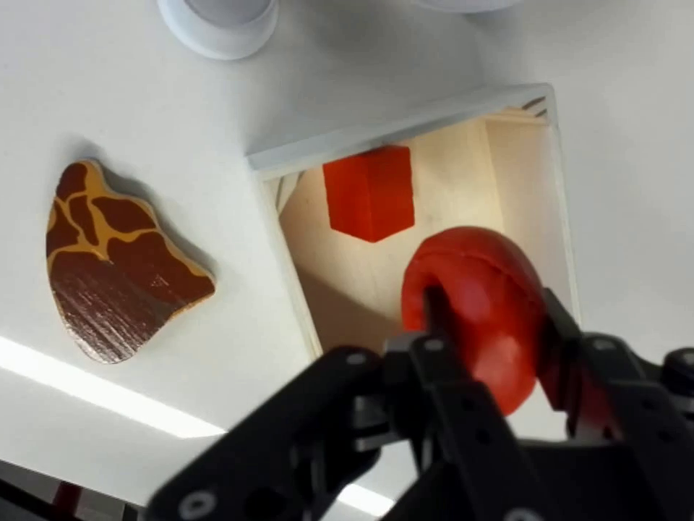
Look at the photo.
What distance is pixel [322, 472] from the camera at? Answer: 106 mm
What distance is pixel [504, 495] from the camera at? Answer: 72 mm
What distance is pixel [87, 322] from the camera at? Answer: 254 mm
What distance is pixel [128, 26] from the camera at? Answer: 233 mm
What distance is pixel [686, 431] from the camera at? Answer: 86 mm
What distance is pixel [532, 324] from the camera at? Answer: 141 mm
